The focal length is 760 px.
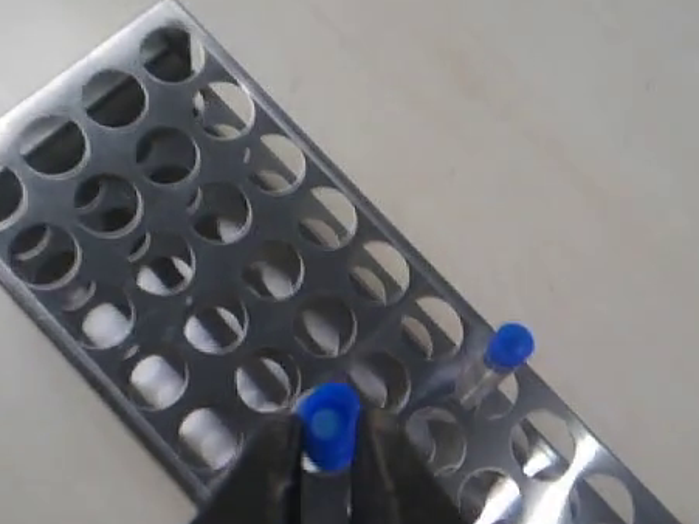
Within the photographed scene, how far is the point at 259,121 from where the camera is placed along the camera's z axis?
0.882 ft

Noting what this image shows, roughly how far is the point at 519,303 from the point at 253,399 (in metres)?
0.158

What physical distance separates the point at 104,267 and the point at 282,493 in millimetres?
174

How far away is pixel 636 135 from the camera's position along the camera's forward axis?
1.280ft

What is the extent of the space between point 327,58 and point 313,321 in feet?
0.547

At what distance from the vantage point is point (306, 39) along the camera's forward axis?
0.375 m

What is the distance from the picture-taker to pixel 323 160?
26.8 centimetres

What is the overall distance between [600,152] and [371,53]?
0.124 metres

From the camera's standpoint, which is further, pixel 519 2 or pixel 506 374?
pixel 519 2

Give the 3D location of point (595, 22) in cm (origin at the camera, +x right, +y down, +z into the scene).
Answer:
(12.8, -12.4, 40.2)

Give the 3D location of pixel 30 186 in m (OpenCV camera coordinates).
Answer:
(-0.104, -0.024, 0.248)

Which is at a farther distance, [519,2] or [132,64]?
[519,2]

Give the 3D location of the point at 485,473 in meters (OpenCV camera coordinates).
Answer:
(0.044, 0.069, 0.251)

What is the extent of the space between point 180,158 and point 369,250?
0.073 m

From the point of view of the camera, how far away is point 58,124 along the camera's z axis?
0.842 feet

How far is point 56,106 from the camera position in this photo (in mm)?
256

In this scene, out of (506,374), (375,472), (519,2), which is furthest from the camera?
(519,2)

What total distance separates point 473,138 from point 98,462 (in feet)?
0.742

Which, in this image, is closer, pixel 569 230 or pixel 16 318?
pixel 16 318

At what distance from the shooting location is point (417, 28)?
15.19 inches

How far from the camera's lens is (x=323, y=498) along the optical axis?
9.41 inches

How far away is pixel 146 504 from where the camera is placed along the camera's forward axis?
0.309m

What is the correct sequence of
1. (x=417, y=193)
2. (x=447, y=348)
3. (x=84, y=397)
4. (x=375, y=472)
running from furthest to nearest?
(x=417, y=193) > (x=84, y=397) > (x=447, y=348) > (x=375, y=472)
